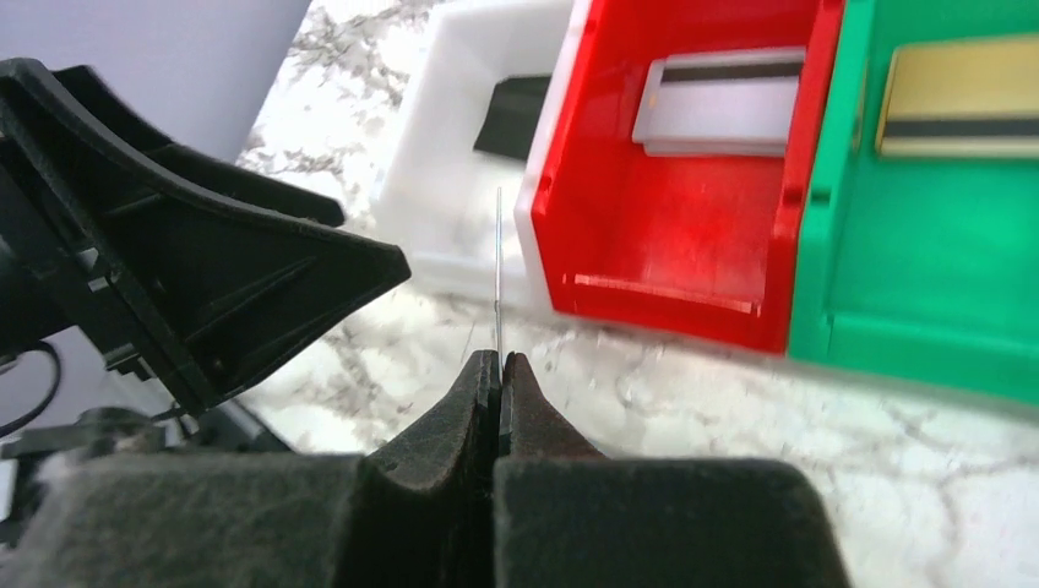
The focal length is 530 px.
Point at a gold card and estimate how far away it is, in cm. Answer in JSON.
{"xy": [961, 97], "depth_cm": 23.9}
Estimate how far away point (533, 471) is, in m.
0.03
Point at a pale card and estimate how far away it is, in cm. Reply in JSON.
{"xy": [724, 101], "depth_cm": 29.7}
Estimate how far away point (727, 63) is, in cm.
30.0
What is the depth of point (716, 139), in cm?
29.5
